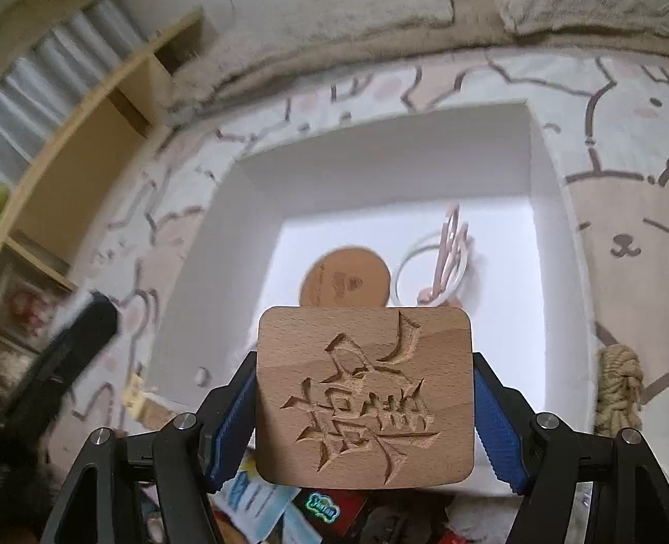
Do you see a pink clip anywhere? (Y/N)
Y
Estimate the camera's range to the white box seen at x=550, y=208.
0.182 m
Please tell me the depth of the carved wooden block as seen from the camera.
0.096 m
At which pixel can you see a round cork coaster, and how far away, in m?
x=345, y=277, 0.314 m
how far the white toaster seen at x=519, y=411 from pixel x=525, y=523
The camera can't see the white toaster from here.
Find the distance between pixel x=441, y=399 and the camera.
0.093 m
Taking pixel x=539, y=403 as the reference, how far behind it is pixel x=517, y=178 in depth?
0.071 m
